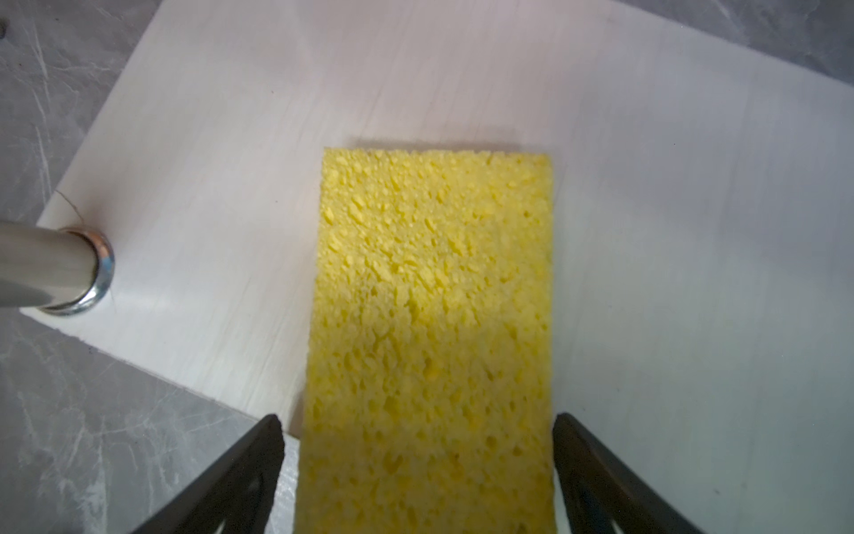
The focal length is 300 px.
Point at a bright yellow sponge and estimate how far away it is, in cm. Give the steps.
Position in the image: (425, 451)
Endpoints: (310, 341), (549, 341)
Size in pixels = 549 - 310 = 239 px
True size ~ 7.2 cm
Distance = focal length * true size / size in pixels = 300 * 7.2 / 239 = 9.0 cm
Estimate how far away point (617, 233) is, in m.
0.120
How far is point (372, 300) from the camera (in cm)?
9.2
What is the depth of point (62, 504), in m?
0.159
